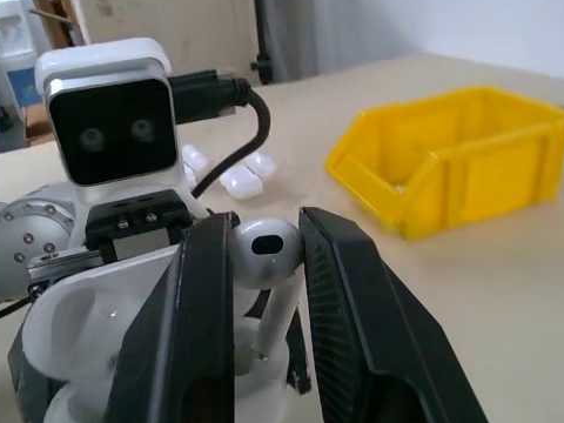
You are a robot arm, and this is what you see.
Of point (x=427, y=246) and point (x=150, y=143), the one in front from the camera's view is point (x=150, y=143).
Of the two, point (x=80, y=93) and point (x=21, y=268), the one nearest the camera is point (x=80, y=93).
Between point (x=256, y=405) and point (x=107, y=136), the nearer to the camera turns out to be point (x=256, y=405).
Looking through the camera, point (x=445, y=150) is about 34.8 centimeters away.
The actual distance between point (x=21, y=268) and point (x=427, y=246) is close to 28.1 centimeters.
